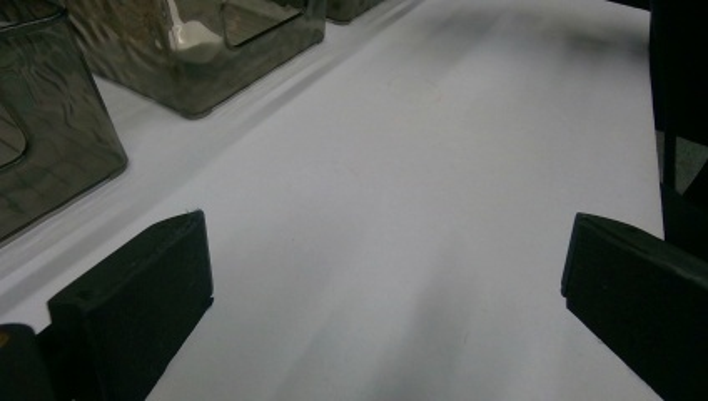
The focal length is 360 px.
Query: Report the depth value at the spot at [37, 79].
Result: ~138 millimeters
Query: I'd like the distance from the camera to the spot at [194, 293].
Result: ~75 millimeters
Query: From this vantage point, how far off is the spot at [96, 254]?
Result: ~158 millimeters
